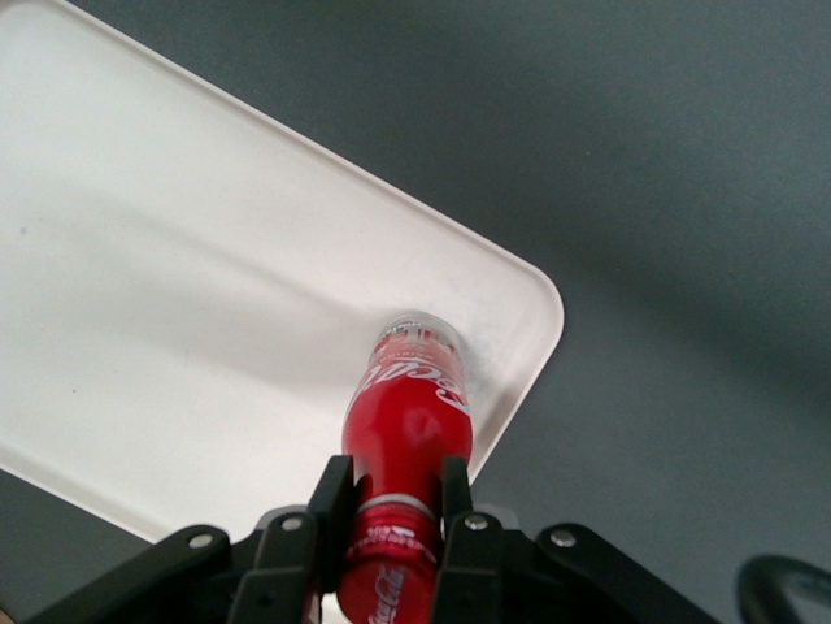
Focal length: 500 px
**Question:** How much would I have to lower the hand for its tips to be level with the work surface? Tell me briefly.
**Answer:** The tips are 0.154 m up.

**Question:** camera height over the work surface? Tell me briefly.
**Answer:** The camera is at 0.299 m.

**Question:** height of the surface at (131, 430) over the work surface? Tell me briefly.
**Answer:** It's 0.000 m up.

